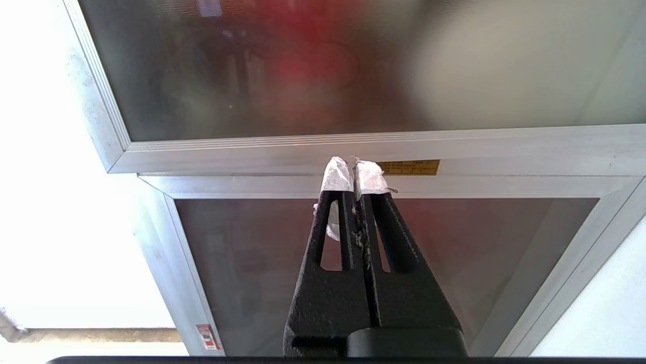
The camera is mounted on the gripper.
### Does point [99, 214] appear closer to the camera than the gold label near [409, 167] in this picture?
No.

### If you stretched a string from the gold label near [409, 167] straight to point [189, 202], how long would it be? [cm] Just the number.
25.9

### So how far away from us is point [189, 202] in this picture? [cm] Just the number.
38.5

### Estimate the camera's range to point [263, 273]. [cm] Just the number.
47.3

